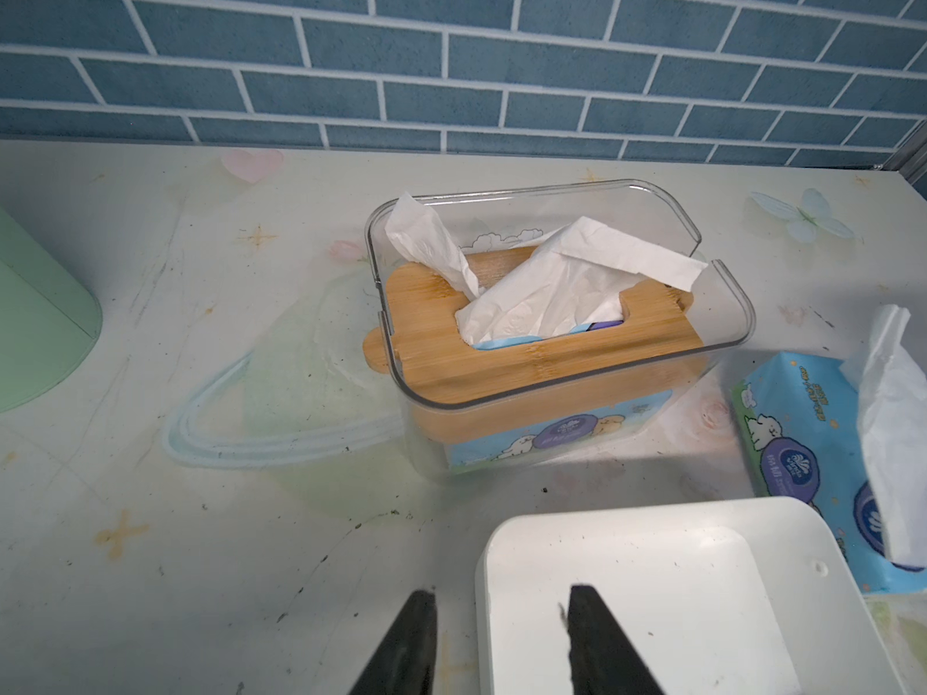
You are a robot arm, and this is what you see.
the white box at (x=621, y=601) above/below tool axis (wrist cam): 12.3 cm down
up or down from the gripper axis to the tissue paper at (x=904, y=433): down
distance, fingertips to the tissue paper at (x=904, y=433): 24.0 cm
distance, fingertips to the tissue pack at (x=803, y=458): 23.9 cm
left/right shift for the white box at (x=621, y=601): 6.8 cm right
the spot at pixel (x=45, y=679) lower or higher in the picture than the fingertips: lower
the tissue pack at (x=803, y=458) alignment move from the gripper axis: 18.8 cm right, then 6.7 cm down
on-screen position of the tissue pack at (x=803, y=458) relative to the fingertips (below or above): above
